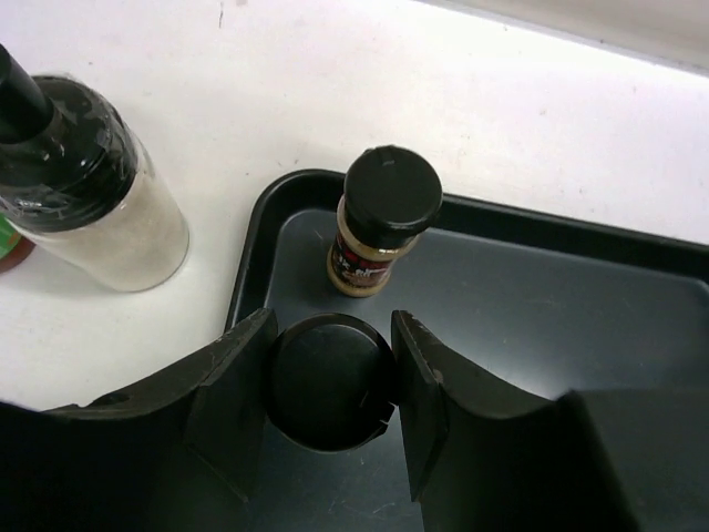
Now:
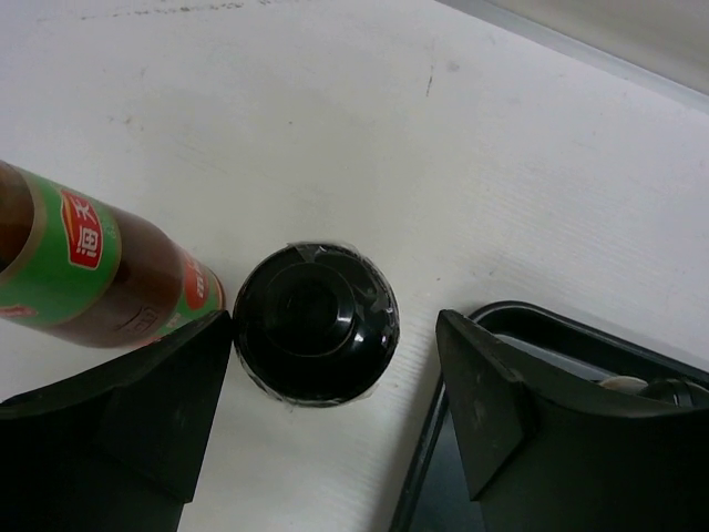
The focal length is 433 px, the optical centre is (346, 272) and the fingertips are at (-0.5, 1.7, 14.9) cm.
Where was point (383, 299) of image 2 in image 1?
[100, 110]
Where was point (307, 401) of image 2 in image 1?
[18, 188]
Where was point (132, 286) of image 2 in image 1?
out of view
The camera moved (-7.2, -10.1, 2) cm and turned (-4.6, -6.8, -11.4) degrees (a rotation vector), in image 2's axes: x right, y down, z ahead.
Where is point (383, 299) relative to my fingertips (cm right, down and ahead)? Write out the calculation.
Match in image 1: (100, 110)
Lens distortion: small
Without the rotation = (100, 110) rotated by (4.6, 6.8, 11.4) degrees = (195, 39)
Parallax in y = 39 − 299 = -260 px
Pixels from centre = 39 − 272 = -233 px
Depth = (focal length × move down − pixels from centre × move ahead) ÷ parallax = (433 × (-10.1) − (-233) × 2) ÷ (-260) = (-4373.3 − (-466)) ÷ (-260) = -3907.3 ÷ (-260) = 15.0 cm
Right of the camera = (x − centre x) × depth ÷ focal length = (383 − 346) × 15.0 ÷ 433 = 1.3 cm
Down from the camera = (y − centre y) × depth ÷ focal length = (299 − 272) × 15.0 ÷ 433 = 0.9 cm
Offset = (right, down, depth) − fingertips = (1.3, 0.9, 15.0) − (-0.5, 1.7, 14.9) = (1.8, -0.8, 0.1) cm
Is that point where the fingertips would close? maybe
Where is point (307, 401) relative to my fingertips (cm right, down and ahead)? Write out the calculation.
Match in image 1: (18, 188)
Lens distortion: small
Without the rotation = (18, 188) rotated by (4.6, 6.8, 11.4) degrees = (110, 104)
Parallax in y = 104 − 401 = -297 px
Pixels from centre = 104 − 272 = -168 px
Depth = (focal length × move down − pixels from centre × move ahead) ÷ parallax = (433 × (-10.1) − (-168) × 2) ÷ (-297) = (-4373.3 − (-336)) ÷ (-297) = -4037.3 ÷ (-297) = 13.6 cm
Right of the camera = (x − centre x) × depth ÷ focal length = (307 − 346) × 13.6 ÷ 433 = -1.2 cm
Down from the camera = (y − centre y) × depth ÷ focal length = (401 − 272) × 13.6 ÷ 433 = 4.1 cm
Offset = (right, down, depth) − fingertips = (-1.2, 4.1, 13.6) − (-0.5, 1.7, 14.9) = (-0.7, 2.4, -1.3) cm
Is that point where the fingertips would close? maybe
